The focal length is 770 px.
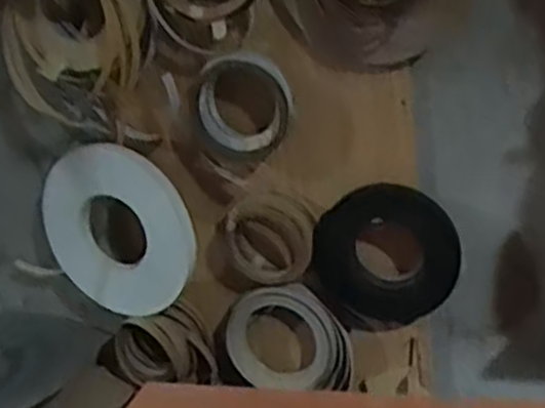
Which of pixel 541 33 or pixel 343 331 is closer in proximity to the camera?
pixel 541 33

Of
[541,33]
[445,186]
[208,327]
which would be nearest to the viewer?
[541,33]

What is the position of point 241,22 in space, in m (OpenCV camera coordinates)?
(-0.055, -0.328, 1.387)

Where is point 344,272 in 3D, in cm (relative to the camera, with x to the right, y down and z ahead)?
(13.8, 13.1, 146.6)

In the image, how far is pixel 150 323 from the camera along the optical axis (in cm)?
153.2

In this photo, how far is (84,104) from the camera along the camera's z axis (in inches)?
60.54

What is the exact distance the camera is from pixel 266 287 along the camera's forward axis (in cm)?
151.8

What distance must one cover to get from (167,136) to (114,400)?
0.65 meters

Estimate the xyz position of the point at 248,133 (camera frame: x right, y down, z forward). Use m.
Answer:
(-0.045, -0.134, 1.466)

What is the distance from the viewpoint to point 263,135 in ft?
4.75

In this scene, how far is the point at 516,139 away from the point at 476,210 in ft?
0.50

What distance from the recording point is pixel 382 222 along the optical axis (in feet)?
4.59

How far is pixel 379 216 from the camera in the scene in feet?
4.58

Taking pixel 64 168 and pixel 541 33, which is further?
pixel 64 168

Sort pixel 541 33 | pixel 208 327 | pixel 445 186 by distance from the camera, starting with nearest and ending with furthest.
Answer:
pixel 541 33
pixel 445 186
pixel 208 327

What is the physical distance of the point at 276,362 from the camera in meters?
1.53

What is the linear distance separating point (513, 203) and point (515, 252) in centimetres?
9.5

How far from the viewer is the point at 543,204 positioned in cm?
138.4

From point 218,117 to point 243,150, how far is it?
0.08 metres

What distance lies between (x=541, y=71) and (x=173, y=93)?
0.66 m

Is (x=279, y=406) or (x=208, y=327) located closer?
(x=279, y=406)

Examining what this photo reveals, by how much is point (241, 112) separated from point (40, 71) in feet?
1.33

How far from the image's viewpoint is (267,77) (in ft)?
4.45
